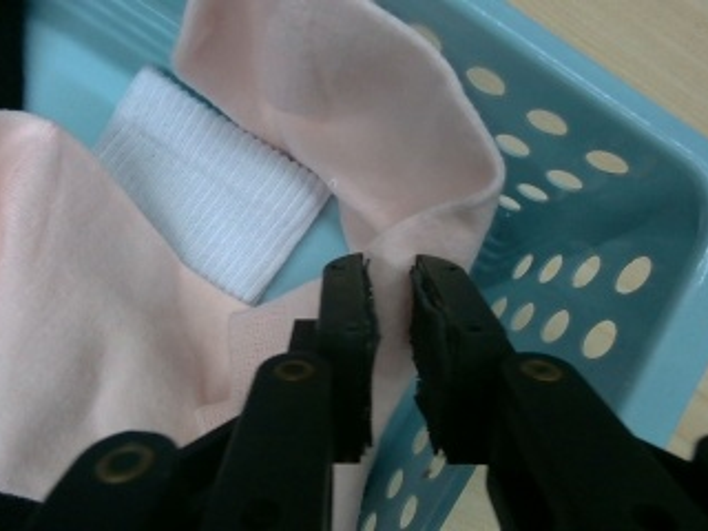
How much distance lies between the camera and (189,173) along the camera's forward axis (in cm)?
14.9

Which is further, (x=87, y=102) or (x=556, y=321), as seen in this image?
(x=87, y=102)

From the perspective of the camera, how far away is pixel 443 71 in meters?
0.09

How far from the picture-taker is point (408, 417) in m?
0.16

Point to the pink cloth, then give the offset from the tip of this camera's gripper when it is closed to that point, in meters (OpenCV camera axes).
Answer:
(366, 133), offset (-0.004, -0.040, 0.011)

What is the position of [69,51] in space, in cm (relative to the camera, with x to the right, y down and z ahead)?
(-9.2, -6.9, 15.2)

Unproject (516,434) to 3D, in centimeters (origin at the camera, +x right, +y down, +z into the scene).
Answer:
(2.1, 2.2, 6.2)

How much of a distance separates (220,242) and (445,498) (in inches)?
3.82

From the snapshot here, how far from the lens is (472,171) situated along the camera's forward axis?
93 millimetres

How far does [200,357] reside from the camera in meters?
0.14

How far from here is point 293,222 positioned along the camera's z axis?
153 mm

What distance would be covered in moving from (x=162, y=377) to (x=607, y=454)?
10.9 cm

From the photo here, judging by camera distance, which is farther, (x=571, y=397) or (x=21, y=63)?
(x=21, y=63)

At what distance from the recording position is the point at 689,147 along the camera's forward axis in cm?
8.5

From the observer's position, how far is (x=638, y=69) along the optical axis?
173 millimetres

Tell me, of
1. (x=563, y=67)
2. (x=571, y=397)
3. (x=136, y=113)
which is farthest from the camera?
(x=136, y=113)

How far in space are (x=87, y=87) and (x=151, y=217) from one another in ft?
0.16

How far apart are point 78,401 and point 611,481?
4.68 inches
